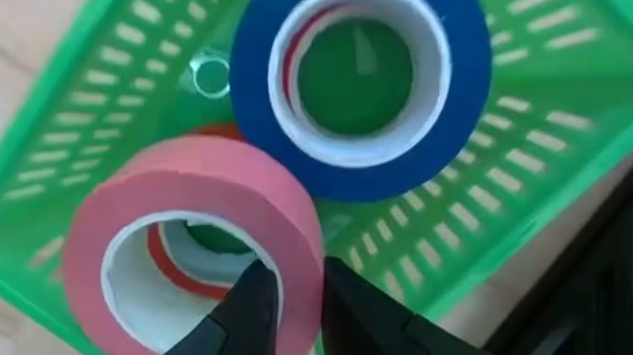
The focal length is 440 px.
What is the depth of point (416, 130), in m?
0.11
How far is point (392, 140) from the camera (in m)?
0.11
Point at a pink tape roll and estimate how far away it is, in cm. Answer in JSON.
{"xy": [201, 178], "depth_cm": 8.9}
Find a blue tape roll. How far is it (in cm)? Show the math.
Location: (351, 182)
Endpoints: (231, 84), (489, 84)
Apparent span = 489 - 231 = 258 px
Actual span: about 6.0 cm
Distance from the camera = focal length * actual span / apparent span = 440 * 6.0 / 258 = 10.2 cm
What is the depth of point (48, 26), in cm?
15.4
